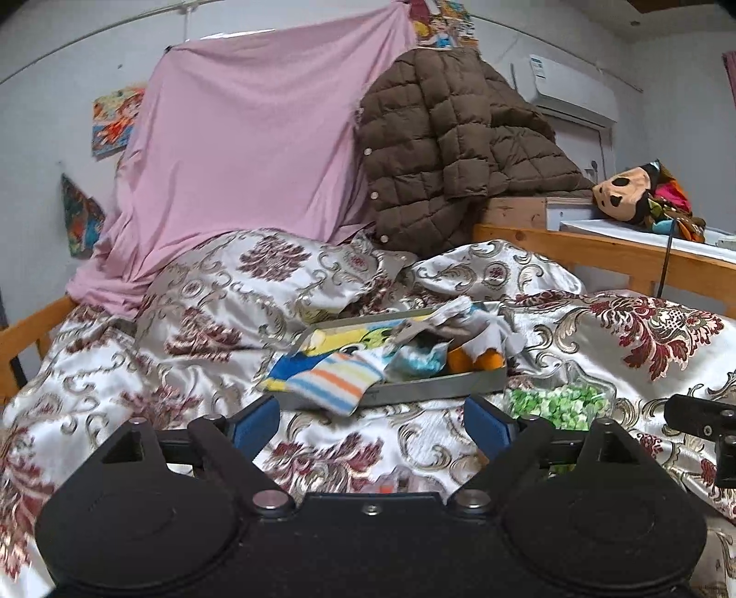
Prompt: Looking at this photo, is the pillow @ <258, 281> or the pink sheet @ <249, 152> farther from where the picture was taken?
Response: The pink sheet.

Prompt: What is the depth value of the grey tray @ <437, 389>? (Unit: m) No need to be exact.
Response: 0.44 m.

Prompt: Which is nearer to us in this shot, the striped cloth @ <331, 384> or the brown quilted jacket @ <451, 143>?
Response: The striped cloth.

Prompt: which of the spot at pixel <369, 413> and the spot at pixel <261, 107> does the camera see from farther away
Response: The spot at pixel <261, 107>.

